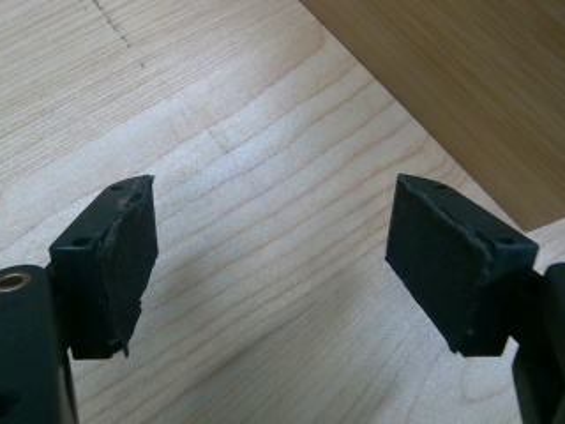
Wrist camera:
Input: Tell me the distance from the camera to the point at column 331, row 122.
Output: Somewhere near 13.5 centimetres.
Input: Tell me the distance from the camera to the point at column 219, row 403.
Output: Somewhere near 10.2 centimetres.
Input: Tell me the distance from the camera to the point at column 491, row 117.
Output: Somewhere near 11.4 centimetres.
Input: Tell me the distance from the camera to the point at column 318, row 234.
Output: Somewhere near 12.1 centimetres.
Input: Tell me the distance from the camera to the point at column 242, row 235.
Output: Somewhere near 11.8 centimetres.
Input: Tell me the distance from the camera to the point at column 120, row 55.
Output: Somewhere near 13.6 centimetres.
